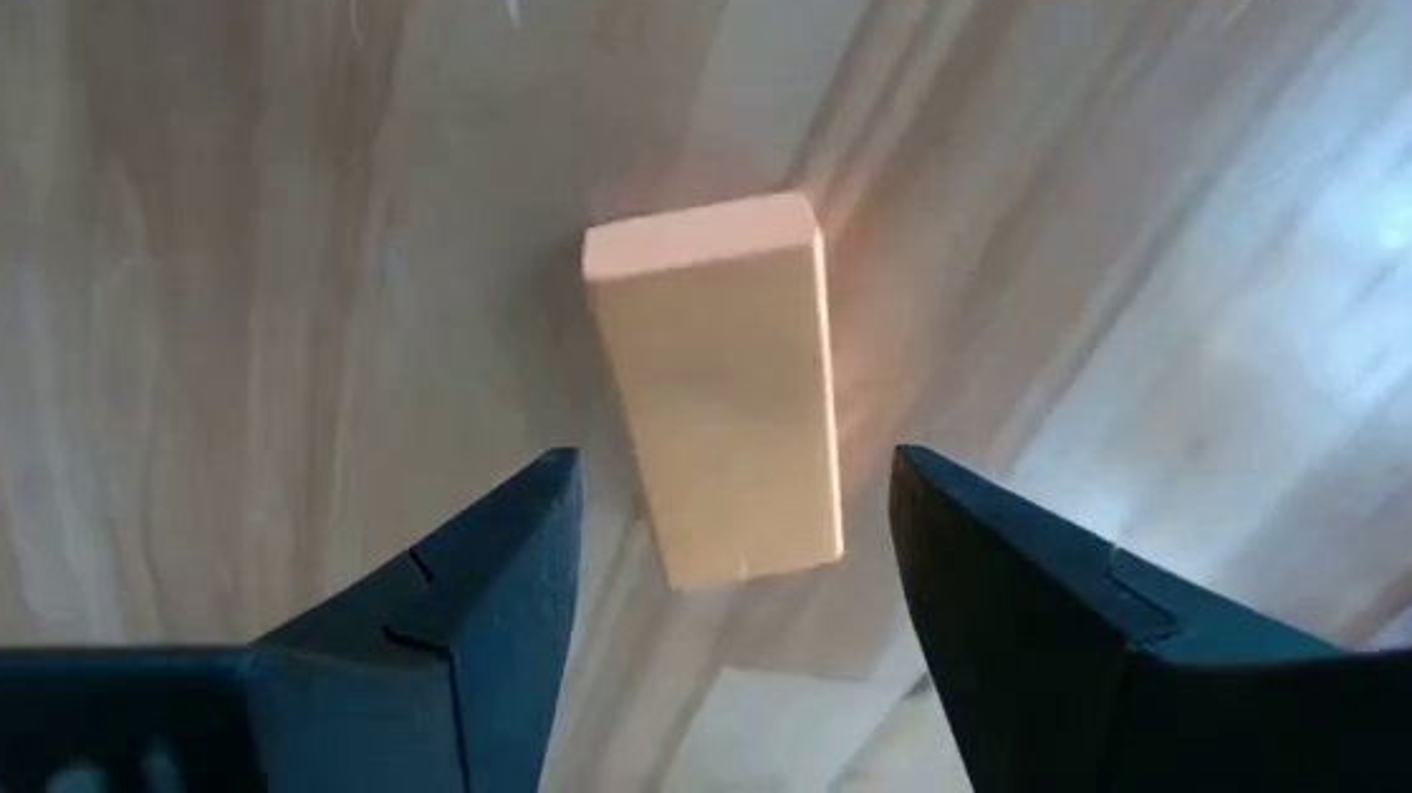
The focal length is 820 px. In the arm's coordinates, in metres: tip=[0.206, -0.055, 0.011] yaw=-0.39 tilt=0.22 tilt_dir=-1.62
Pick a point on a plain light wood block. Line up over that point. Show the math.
Plain light wood block: pixel (716, 390)
Going straight down, the gripper lands at: (735, 428)
Offset right in the picture ≈ -0.003 m
Offset up in the picture ≈ 0.006 m
Picture right, in the arm's axes = (cos(yaw), sin(yaw)) = (cos(-0.39), sin(-0.39)) = (0.925, -0.380)
Picture up, in the arm's axes = (-sin(yaw), cos(yaw)) = (0.380, 0.925)
Move = offset right × picture right + offset up × picture up = -0.003 × (0.925, -0.380) + 0.006 × (0.380, 0.925) = (0.000, 0.007) m
Target = tip + move = (0.206, -0.055) + (0.000, 0.007) = (0.206, -0.048) m
Length of the move = √(0.000² + 0.007²) = 0.007 m
Already lined up (within 0.02 m)? 0.007 < 0.02, so yes
